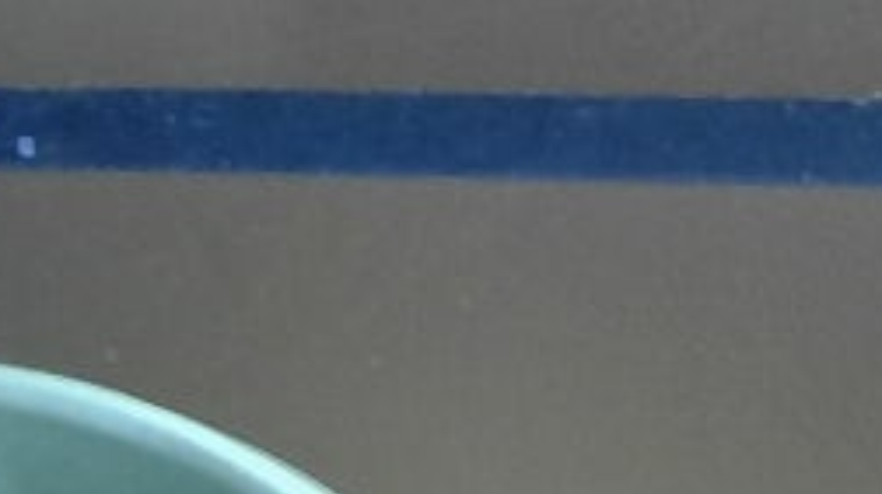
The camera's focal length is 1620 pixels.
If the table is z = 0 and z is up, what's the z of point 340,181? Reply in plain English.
Relative to the table, the height of point 340,181 is 0 mm.

